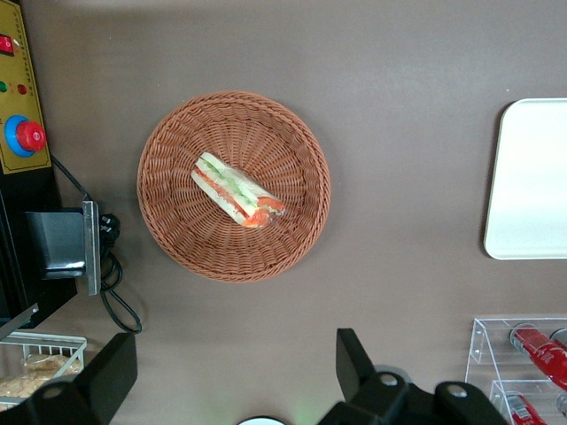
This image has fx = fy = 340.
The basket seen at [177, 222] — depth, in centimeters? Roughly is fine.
57 cm.
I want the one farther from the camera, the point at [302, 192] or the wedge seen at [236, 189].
The point at [302, 192].
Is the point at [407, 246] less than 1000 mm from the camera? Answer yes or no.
Yes.
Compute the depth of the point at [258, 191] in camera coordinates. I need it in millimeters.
474 mm.
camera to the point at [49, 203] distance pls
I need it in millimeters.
555 mm.
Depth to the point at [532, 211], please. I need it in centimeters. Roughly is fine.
57 cm.
